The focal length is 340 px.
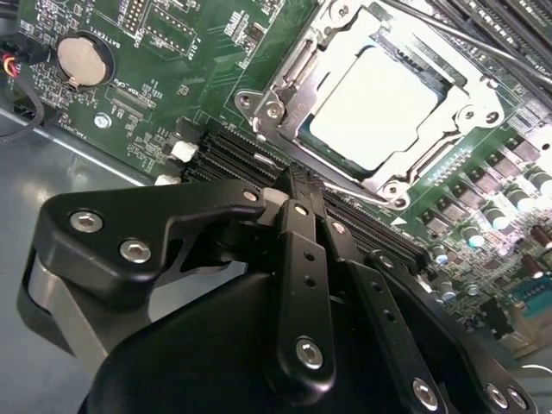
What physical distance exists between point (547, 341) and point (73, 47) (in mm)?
279

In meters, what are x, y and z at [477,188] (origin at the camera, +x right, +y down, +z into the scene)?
(0.098, -0.008, 0.163)

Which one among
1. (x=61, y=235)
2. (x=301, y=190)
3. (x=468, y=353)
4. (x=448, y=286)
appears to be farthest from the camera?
(x=448, y=286)

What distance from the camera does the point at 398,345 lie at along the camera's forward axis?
7.4 centimetres

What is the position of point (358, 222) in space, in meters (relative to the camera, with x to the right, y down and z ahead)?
(0.045, 0.009, 0.182)

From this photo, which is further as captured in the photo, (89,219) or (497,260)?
(497,260)

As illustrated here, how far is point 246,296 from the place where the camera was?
79 millimetres

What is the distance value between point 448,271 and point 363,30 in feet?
0.48

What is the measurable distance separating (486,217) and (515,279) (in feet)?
0.19

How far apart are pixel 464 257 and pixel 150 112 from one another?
0.19 meters

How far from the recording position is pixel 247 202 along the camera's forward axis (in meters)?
0.11

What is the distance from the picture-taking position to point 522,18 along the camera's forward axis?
126 mm

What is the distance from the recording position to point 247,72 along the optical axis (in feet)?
0.48

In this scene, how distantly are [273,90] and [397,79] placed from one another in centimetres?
5.0

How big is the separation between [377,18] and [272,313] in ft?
0.37

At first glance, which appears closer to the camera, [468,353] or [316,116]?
[468,353]

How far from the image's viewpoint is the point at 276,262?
0.09m

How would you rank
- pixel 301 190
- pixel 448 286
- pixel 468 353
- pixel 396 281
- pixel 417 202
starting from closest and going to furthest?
pixel 468 353, pixel 396 281, pixel 301 190, pixel 417 202, pixel 448 286

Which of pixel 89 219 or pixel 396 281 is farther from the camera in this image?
pixel 396 281

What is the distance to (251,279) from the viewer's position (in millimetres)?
85

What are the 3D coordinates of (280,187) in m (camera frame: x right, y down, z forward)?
(0.003, -0.008, 0.150)

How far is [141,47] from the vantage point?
0.14 metres

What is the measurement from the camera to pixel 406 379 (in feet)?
0.21
